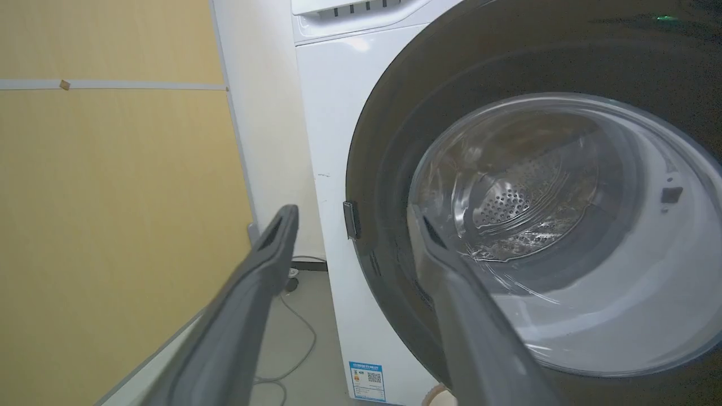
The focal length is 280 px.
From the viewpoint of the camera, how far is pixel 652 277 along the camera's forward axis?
38.6 centimetres

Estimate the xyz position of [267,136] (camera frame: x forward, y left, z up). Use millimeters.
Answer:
(1039, 347, 228)

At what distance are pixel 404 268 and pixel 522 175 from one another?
233mm

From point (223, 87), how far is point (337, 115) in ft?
2.608

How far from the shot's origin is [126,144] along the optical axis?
69.0 cm

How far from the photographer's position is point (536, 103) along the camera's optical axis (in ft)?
1.122

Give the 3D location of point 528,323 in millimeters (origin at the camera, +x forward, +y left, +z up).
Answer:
(454, -285, -214)

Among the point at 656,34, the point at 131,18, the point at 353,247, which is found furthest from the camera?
the point at 131,18

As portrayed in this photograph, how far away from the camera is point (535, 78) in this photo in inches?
12.56

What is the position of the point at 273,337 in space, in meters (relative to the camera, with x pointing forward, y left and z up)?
(0.851, 0.264, -0.439)

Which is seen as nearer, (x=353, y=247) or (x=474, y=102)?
(x=474, y=102)

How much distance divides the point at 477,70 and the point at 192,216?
0.891m

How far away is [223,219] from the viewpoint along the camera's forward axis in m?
0.992

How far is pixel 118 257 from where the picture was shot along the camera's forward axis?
67.0cm

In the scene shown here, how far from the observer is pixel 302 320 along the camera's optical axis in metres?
0.909

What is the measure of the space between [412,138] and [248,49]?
2.819 feet

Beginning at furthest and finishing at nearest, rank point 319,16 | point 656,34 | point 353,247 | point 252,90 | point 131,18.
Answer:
1. point 252,90
2. point 131,18
3. point 353,247
4. point 319,16
5. point 656,34

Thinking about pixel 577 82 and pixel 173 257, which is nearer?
pixel 577 82

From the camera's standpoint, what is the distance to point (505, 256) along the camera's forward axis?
46.2 cm

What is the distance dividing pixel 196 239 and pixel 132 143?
1.110ft

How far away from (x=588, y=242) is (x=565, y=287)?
0.263 ft

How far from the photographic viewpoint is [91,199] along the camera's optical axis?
615 mm
